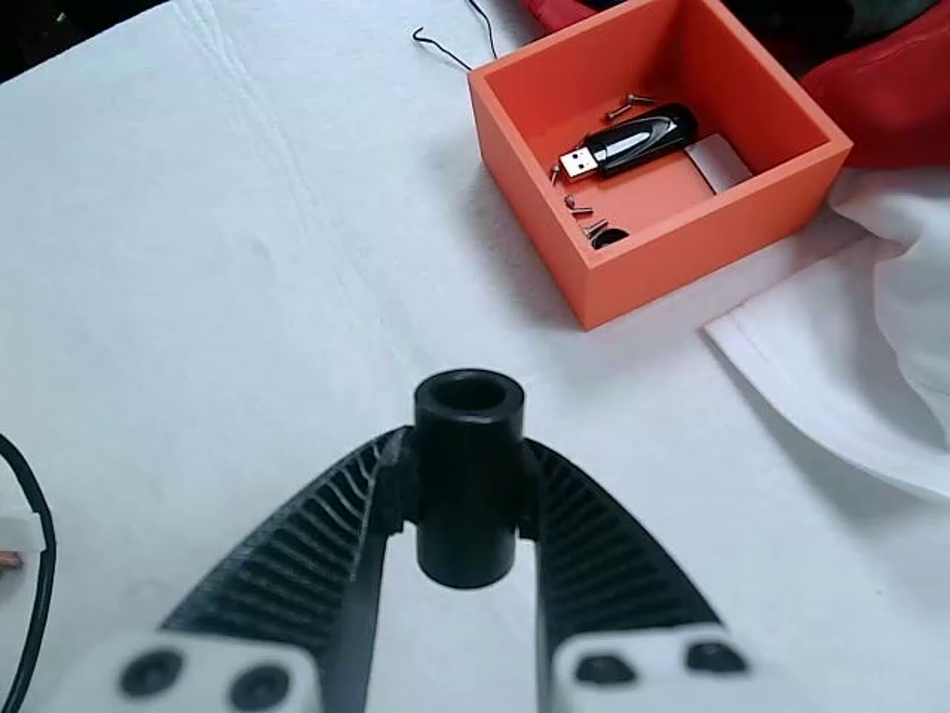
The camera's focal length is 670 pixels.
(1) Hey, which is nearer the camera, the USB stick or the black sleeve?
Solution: black sleeve
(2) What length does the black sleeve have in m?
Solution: 0.045
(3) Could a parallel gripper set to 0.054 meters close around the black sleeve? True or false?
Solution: True.
